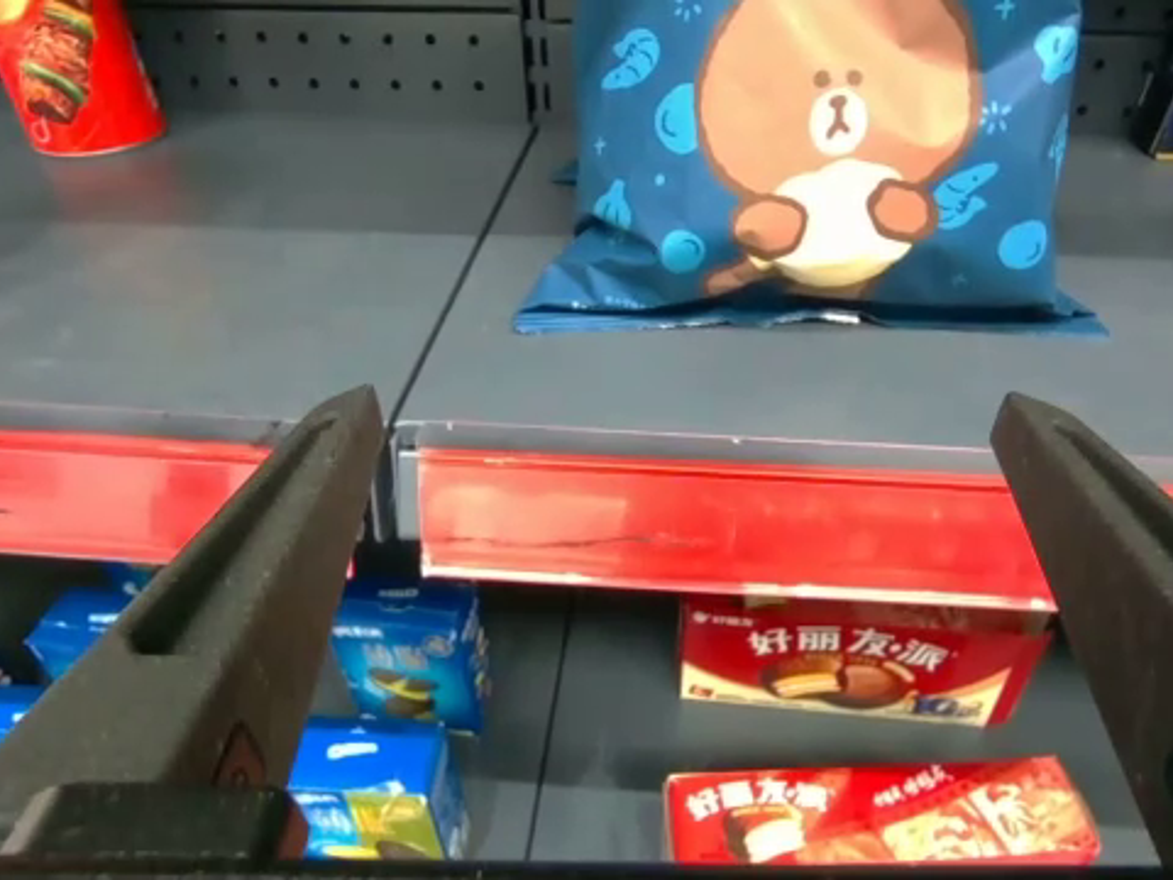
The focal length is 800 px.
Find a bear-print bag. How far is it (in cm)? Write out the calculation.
Pixel: (827, 135)
Edges: (577, 166), (1059, 166)
Span in the image = 1059 − 577 = 482 px
Actual span ≈ 17.2 cm
Distance from the camera = focal length × actual span / span in the image = 800 × 17.2 / 482 = 28.5 cm
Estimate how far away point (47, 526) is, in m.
0.270
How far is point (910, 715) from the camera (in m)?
0.638
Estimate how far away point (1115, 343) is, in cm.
29.6
